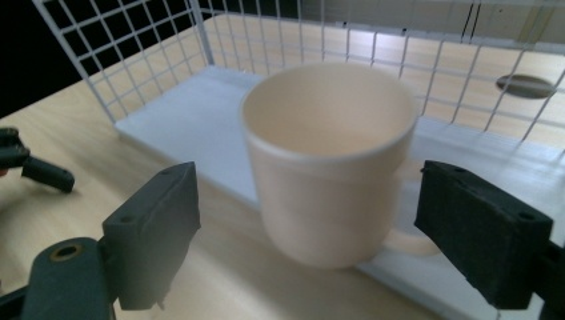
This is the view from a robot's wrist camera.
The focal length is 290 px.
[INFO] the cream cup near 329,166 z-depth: 11.4 cm
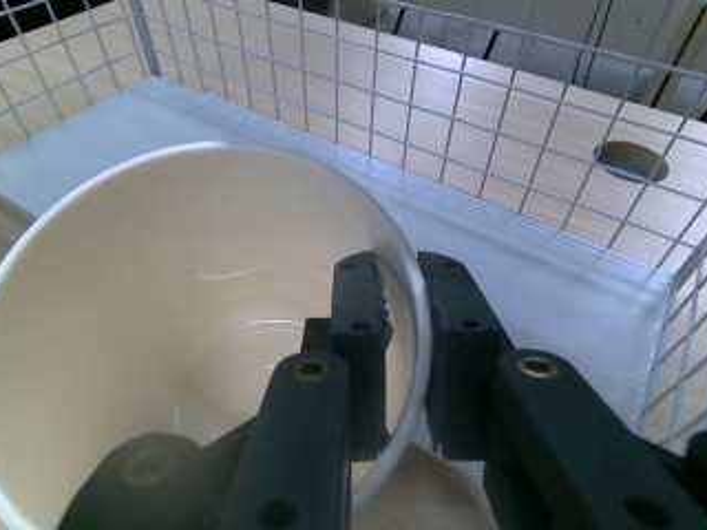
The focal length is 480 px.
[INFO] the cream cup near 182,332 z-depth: 17.7 cm
